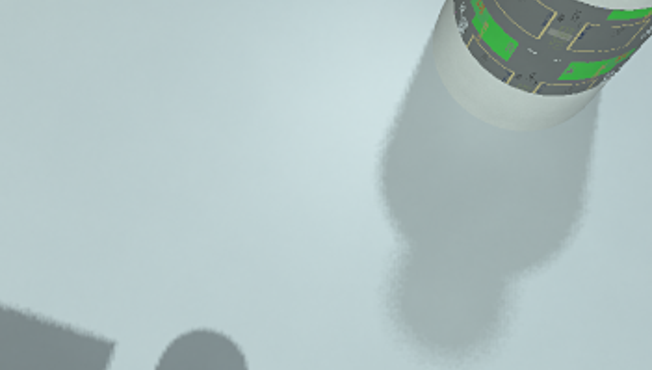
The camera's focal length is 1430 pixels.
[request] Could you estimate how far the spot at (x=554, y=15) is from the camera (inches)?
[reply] 15.9 inches
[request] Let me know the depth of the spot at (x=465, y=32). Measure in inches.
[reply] 18.1 inches
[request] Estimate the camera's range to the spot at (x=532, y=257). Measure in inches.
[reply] 19.3 inches
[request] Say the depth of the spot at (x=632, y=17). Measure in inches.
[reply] 15.6 inches
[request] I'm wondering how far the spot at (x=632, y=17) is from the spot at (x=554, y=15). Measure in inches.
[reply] 0.8 inches
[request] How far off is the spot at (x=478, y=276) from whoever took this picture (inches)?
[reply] 19.2 inches
